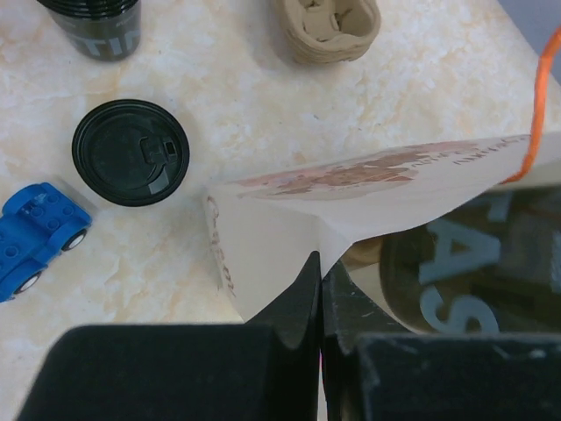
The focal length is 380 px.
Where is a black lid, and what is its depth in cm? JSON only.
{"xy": [130, 142], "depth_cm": 33.4}
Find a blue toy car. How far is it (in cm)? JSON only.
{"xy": [3, 253], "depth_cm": 29.5}
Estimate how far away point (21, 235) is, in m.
0.30
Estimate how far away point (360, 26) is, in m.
0.42
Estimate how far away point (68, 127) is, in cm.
35.8
